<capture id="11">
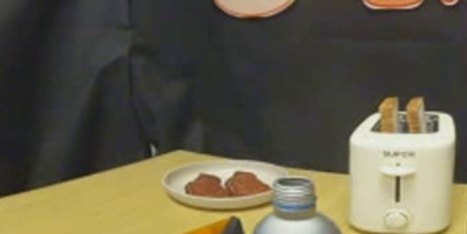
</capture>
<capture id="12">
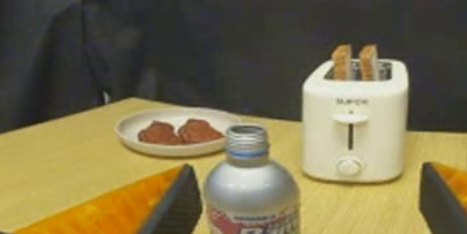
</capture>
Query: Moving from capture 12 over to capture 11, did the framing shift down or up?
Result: Up
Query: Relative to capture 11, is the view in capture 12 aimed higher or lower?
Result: Lower
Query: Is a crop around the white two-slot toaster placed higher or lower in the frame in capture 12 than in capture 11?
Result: Higher
